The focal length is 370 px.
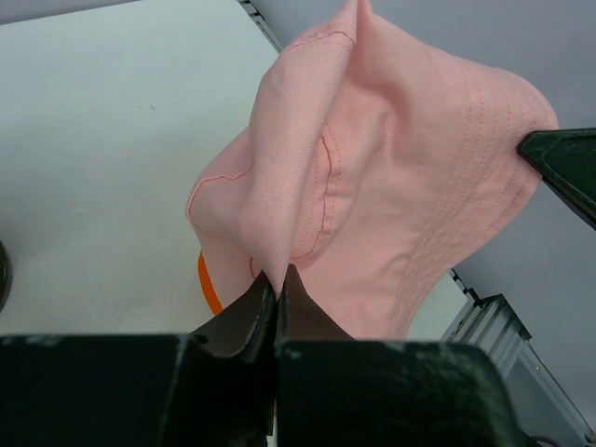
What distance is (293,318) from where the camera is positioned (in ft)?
0.29

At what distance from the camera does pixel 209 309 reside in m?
0.44

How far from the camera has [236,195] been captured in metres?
0.14

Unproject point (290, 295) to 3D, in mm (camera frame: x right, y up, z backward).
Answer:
(-2, -20, -105)

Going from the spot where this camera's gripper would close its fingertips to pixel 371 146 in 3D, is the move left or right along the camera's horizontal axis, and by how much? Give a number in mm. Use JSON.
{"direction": "right", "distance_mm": 42}

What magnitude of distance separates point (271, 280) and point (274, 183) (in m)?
0.03

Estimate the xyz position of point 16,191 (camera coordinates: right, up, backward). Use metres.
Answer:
(-0.308, 0.040, -0.398)

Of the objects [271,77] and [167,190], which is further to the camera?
[167,190]

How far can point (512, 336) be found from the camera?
0.64 meters

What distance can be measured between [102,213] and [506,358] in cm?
65.5

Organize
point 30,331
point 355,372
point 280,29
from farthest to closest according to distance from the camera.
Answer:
point 280,29 → point 30,331 → point 355,372

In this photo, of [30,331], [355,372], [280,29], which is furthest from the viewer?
[280,29]

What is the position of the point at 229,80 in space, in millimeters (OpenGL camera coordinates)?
(-105, 232, -576)

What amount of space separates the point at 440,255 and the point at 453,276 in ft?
1.53

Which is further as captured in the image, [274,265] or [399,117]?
[399,117]

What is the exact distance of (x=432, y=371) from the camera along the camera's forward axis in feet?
0.10

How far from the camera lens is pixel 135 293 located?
1.353 feet

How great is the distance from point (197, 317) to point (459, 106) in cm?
36.1

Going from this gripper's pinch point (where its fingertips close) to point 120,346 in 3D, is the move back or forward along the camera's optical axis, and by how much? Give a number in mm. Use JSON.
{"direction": "back", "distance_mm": 116}

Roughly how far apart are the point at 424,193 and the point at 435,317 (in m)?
0.44

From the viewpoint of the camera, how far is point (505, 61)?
1.531ft

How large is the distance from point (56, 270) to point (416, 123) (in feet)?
1.28

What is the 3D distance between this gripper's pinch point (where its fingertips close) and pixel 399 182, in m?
0.09

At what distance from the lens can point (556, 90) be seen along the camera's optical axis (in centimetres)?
44.3

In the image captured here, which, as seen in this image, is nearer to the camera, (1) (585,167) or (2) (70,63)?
(1) (585,167)

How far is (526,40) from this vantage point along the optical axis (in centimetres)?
43.9

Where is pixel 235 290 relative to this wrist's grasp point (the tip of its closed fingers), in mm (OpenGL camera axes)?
(-22, -10, -11)
